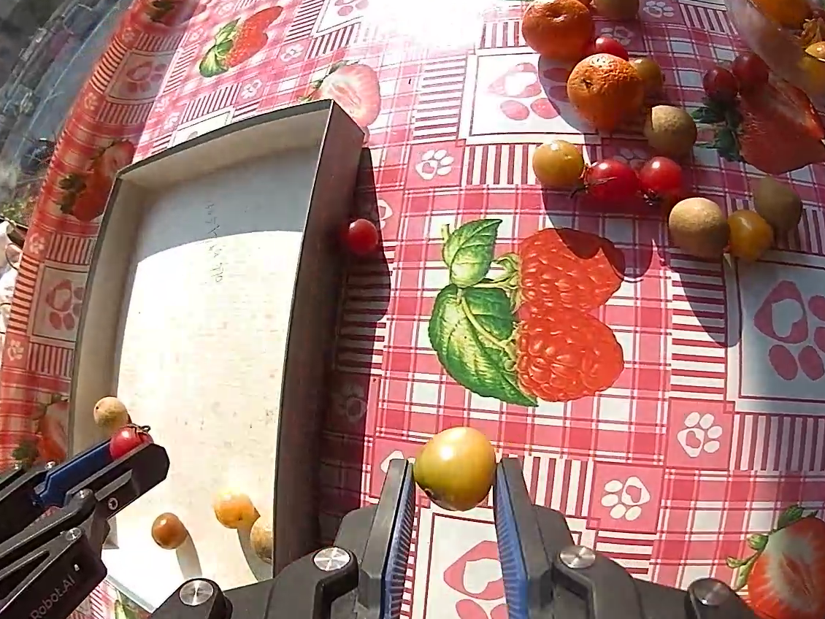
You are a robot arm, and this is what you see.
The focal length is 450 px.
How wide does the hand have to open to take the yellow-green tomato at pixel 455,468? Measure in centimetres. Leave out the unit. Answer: 2.1
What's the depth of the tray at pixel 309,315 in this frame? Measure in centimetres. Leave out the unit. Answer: 18.9
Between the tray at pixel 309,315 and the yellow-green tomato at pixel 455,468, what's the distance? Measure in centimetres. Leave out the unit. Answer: 11.1
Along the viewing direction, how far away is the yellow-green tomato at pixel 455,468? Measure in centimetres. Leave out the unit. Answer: 11.0
